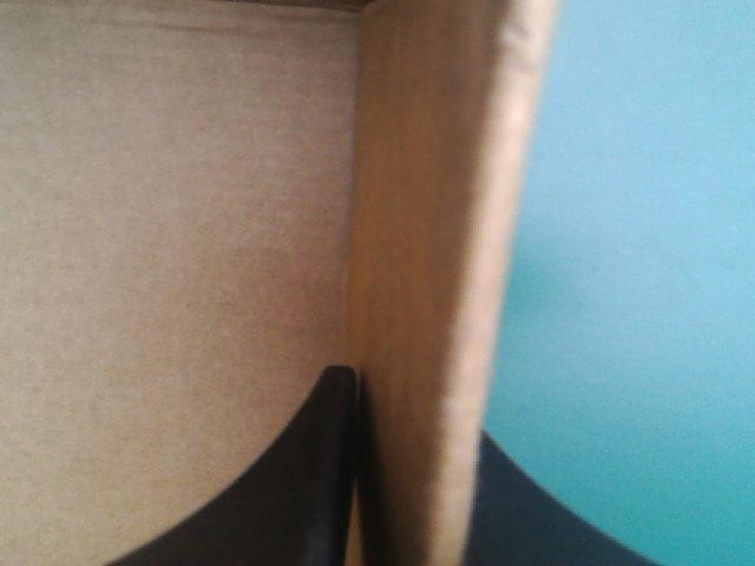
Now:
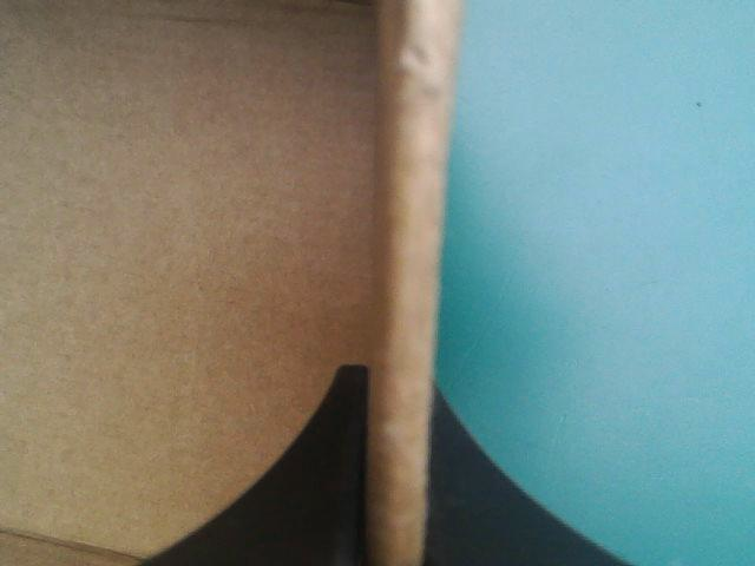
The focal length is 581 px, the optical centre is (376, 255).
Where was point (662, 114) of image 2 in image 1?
out of view
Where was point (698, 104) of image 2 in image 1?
out of view
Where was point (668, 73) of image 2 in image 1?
out of view
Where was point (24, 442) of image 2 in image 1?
out of view
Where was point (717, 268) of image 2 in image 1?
out of view
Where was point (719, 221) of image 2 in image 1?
out of view
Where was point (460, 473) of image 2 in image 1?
on the gripper
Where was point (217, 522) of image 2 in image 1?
on the gripper
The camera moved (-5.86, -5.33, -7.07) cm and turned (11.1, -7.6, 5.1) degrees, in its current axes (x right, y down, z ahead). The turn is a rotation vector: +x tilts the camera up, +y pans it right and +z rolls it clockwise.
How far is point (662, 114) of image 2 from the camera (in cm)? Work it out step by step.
Match in image 1: out of view, so can't triangulate
Depth by eye ≈ 21.5 cm
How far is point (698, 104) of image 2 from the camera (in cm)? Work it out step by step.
Match in image 1: out of view, so can't triangulate
Depth by eye ≈ 21.3 cm
